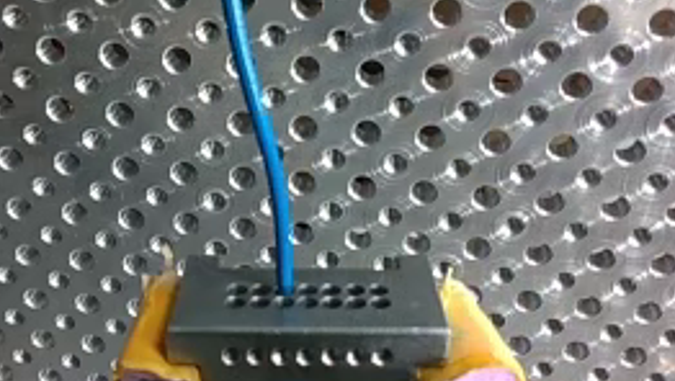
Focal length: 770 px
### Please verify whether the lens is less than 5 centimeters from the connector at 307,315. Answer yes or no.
no

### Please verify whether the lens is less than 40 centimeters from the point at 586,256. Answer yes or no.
yes

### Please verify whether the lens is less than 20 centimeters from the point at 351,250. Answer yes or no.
no

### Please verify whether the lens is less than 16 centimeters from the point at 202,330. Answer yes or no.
yes

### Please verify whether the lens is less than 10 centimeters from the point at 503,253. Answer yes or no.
no

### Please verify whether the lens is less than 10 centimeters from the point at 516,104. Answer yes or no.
no

